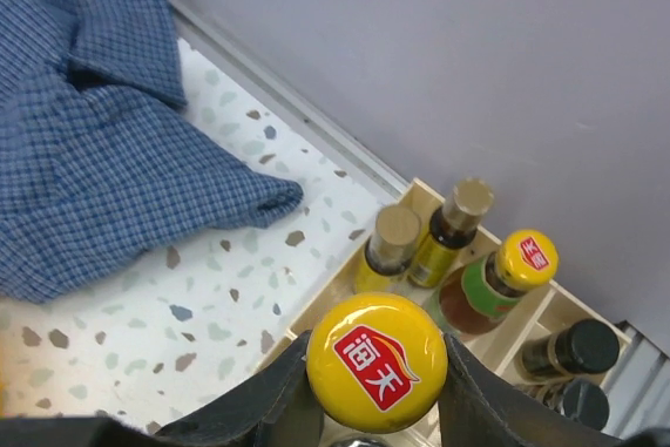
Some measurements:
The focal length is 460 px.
How far apart are the yellow-capped bottle seen at (377, 364) and the black-lidded jar seen at (584, 349) in real space, point to point? In meters, please. Tell me briefly.
Answer: About 0.265m apart.
is the yellow-capped bottle seen at (377, 364) thinner than 0.07m across
Answer: yes
Camera-wise, the black-lidded jar seen at (584, 349) or the yellow-capped bottle seen at (377, 364), which is closer? Tell me briefly.
Answer: That would be the yellow-capped bottle.
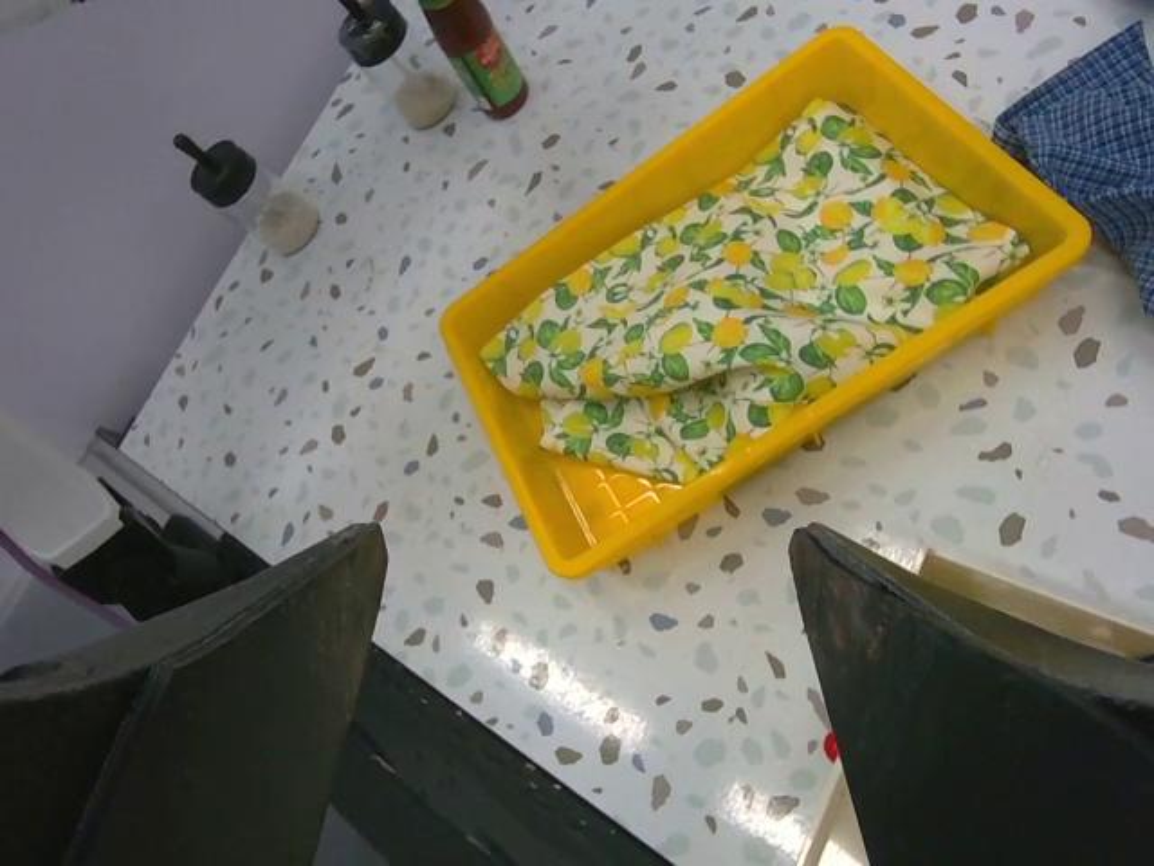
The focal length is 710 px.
How far apart are the bottle seen at (466, 35) and the yellow tray seen at (590, 515) in real space, point to point? In meters, please. Tell me briefly.
Answer: About 0.432m apart.
Camera-wise, the yellow tray or the bottle seen at (466, 35), which is closer? Tell me briefly.
Answer: That would be the yellow tray.
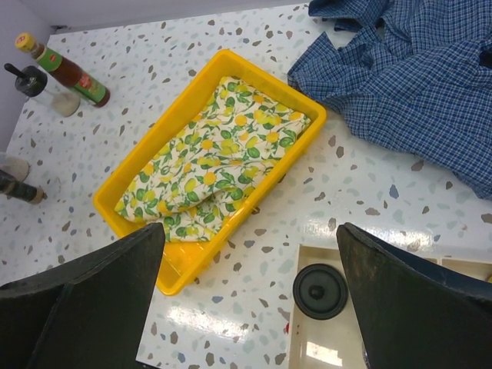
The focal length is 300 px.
How far apart are the yellow tray seen at (185, 259) and the slim bottle seen at (64, 69) in real space, point to point? In meters, please. Tell me briefly.
Answer: About 0.442m apart.
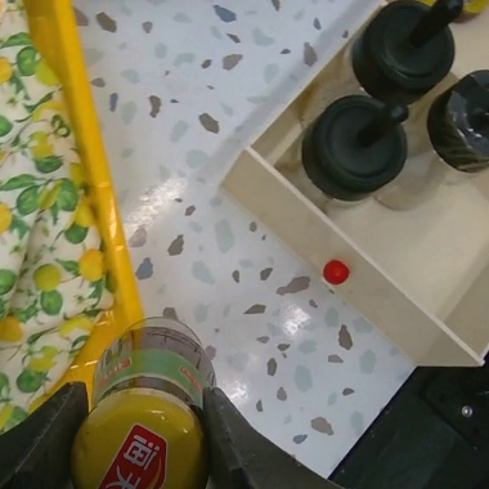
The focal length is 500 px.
How far apart are the slim bottle seen at (476, 128) and the amber yellow-labelled bottle seen at (139, 449) in real space, point to point? In meters, please. Tell me briefly.
Answer: About 0.328m apart.
